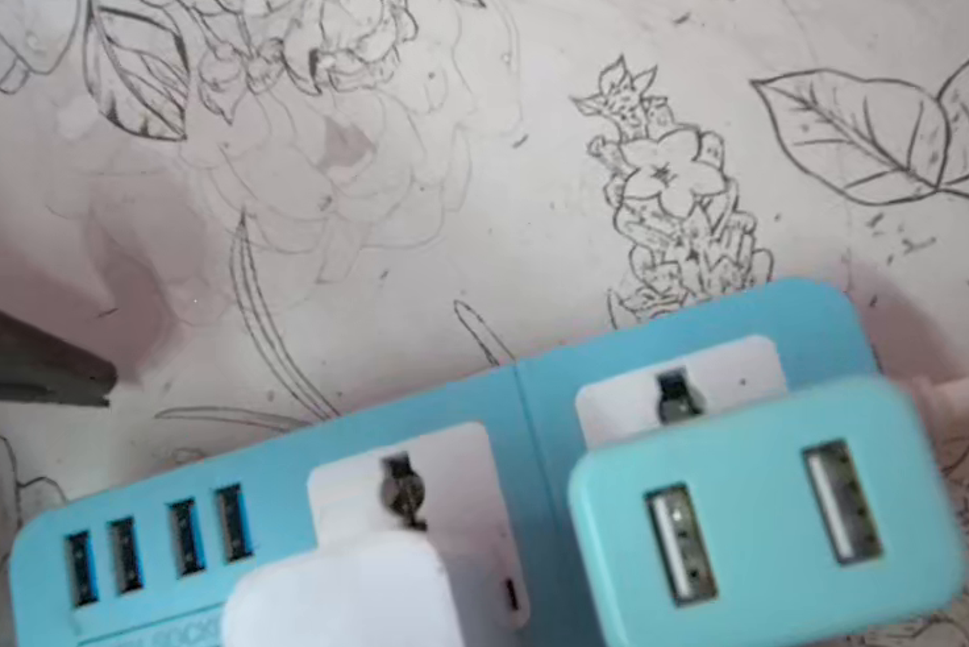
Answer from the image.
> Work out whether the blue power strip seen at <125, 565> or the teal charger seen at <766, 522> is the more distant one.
The blue power strip.
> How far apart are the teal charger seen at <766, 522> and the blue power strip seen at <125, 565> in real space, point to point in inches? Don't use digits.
Four inches.
